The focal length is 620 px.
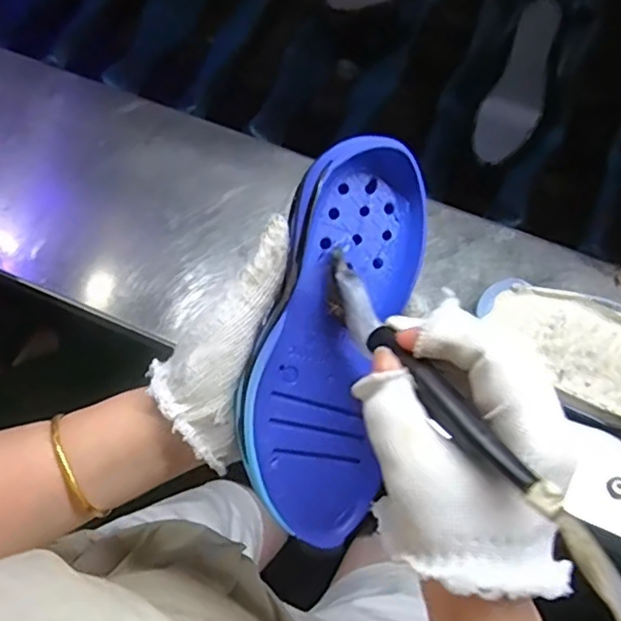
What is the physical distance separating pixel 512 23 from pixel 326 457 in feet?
1.909

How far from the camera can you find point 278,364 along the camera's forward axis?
328mm

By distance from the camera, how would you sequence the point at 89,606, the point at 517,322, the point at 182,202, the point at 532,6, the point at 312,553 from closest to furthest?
the point at 89,606 < the point at 517,322 < the point at 182,202 < the point at 532,6 < the point at 312,553

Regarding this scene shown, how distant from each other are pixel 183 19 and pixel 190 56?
0.045 meters

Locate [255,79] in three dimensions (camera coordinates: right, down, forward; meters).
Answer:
(-0.074, -0.308, 0.823)

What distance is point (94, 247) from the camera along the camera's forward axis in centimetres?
60.4

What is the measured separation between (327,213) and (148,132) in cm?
39.5

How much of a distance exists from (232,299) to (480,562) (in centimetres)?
16.9

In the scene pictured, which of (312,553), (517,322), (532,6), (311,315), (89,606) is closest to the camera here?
(89,606)

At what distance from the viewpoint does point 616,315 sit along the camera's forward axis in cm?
53.1

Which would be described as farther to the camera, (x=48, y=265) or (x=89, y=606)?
(x=48, y=265)

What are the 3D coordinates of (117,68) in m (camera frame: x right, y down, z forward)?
(-0.232, -0.291, 0.732)

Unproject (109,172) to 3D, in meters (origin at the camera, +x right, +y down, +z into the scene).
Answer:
(-0.212, -0.145, 0.638)

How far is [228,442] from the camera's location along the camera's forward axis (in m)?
0.331

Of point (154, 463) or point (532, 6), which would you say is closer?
point (154, 463)

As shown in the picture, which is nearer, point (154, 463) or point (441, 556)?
point (441, 556)

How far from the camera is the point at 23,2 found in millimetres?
820

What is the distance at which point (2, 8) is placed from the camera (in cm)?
81.6

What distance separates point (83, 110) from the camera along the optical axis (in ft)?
2.189

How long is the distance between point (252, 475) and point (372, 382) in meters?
0.102

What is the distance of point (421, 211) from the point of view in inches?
13.26

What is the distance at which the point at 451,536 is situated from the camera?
242mm

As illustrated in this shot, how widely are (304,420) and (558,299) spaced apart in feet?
1.036
